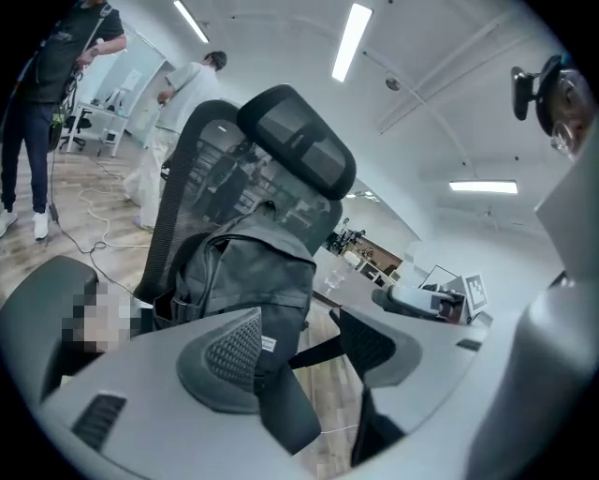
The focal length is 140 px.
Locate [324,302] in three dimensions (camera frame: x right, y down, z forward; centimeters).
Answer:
(8.5, 22.7, 47.9)

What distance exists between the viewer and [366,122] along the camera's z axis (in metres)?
2.482

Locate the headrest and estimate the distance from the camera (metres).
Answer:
(299,140), 0.322 metres

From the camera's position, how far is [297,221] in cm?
43.4

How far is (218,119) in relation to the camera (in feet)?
0.746

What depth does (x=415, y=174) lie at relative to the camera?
9.265 feet

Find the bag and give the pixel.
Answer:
[248, 273]

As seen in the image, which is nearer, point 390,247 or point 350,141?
point 350,141

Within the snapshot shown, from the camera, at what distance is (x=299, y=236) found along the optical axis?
457 millimetres

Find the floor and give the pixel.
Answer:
[324,384]

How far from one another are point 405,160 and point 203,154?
4118 millimetres

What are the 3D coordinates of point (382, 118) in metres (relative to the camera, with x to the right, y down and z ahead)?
(1.704, -2.519, 2.166)

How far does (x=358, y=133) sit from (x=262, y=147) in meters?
3.434

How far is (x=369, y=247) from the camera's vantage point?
4988 mm

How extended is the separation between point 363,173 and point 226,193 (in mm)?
3338

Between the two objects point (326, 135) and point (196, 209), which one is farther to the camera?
point (326, 135)

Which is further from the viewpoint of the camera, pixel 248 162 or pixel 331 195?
pixel 331 195

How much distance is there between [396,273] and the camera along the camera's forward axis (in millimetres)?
3344

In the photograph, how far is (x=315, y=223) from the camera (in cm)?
47.0

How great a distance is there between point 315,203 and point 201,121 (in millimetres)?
375
